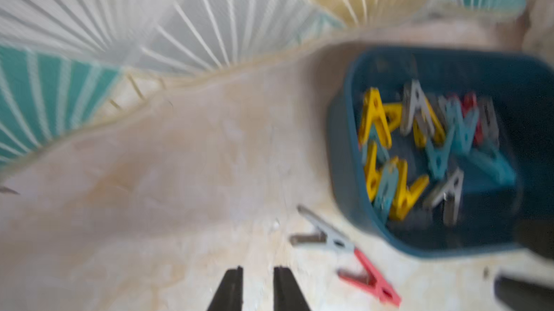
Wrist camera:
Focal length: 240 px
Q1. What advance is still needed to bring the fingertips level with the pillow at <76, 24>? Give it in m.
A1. Around 0.056 m.

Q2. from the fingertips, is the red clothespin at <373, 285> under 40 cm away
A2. Yes.

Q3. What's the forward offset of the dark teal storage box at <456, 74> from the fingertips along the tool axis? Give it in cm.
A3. Around 19.1 cm.

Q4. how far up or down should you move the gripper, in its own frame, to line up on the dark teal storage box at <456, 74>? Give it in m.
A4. 0.039 m up.

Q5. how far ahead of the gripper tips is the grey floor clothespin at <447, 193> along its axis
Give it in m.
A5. Around 0.135 m.

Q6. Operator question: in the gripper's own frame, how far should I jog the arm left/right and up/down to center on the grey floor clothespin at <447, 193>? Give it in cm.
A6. 19.7 cm right; 6.3 cm down.

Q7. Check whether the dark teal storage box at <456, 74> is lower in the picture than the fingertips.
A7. No.

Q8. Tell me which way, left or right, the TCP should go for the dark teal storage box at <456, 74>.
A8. Right.

